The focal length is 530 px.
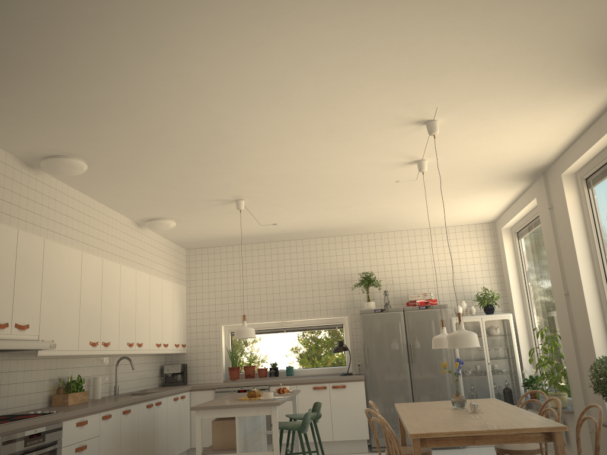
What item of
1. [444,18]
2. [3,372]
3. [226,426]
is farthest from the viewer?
[226,426]

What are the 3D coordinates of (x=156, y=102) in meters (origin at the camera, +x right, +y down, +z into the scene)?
(-0.95, -0.79, 3.41)

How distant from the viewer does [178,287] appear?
7482 millimetres

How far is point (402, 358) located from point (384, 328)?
0.44m

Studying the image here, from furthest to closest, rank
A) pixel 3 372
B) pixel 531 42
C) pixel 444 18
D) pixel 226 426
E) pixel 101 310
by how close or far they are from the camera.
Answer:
pixel 101 310 → pixel 226 426 → pixel 3 372 → pixel 531 42 → pixel 444 18

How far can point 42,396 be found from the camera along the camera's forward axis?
4.73 metres

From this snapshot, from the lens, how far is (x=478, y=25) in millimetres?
2816

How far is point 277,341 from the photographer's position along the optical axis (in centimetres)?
767

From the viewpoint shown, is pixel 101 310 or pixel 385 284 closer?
pixel 101 310

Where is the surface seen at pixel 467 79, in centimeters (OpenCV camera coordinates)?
(105, -93, 338)

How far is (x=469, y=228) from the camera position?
7538 mm

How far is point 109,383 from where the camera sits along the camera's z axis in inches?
235

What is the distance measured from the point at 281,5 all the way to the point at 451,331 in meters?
5.33

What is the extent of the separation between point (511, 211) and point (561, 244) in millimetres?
1587

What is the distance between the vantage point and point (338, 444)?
6609 millimetres

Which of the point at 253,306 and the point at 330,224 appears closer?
the point at 330,224

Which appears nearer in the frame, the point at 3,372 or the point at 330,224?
the point at 3,372

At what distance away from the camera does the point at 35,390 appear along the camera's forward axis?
4627 mm

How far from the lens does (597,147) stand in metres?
4.34

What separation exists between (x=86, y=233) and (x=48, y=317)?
1.01m

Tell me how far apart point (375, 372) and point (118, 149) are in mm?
4333

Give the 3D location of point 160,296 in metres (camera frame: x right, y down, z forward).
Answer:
(-1.85, 0.94, 6.80)

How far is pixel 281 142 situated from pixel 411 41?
1530 mm
